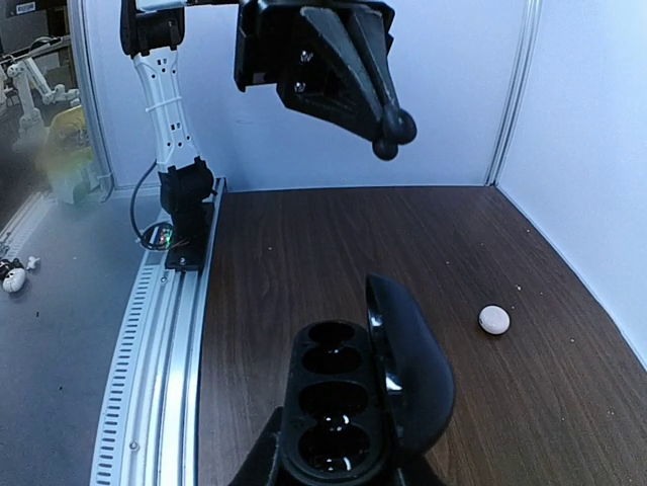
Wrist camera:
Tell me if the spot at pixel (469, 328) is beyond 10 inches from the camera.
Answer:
yes
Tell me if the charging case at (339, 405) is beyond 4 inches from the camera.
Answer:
no
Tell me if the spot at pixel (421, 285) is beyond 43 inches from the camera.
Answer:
no
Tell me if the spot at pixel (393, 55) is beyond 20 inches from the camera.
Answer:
yes
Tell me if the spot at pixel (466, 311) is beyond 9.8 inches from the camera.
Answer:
yes
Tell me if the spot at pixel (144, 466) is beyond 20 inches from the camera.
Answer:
no
